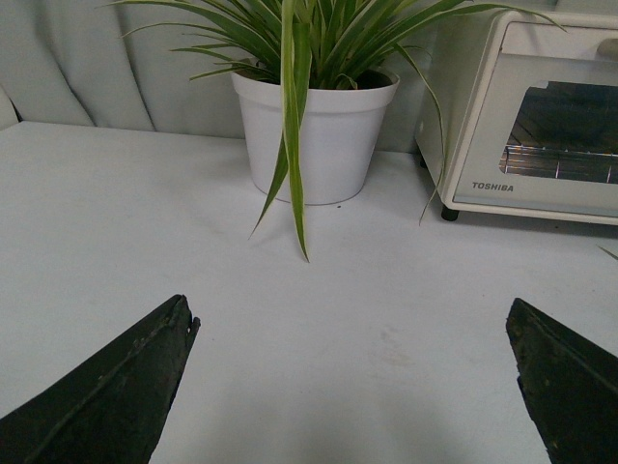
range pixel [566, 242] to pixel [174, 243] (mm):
400
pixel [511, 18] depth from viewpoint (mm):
290
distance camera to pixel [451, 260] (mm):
363
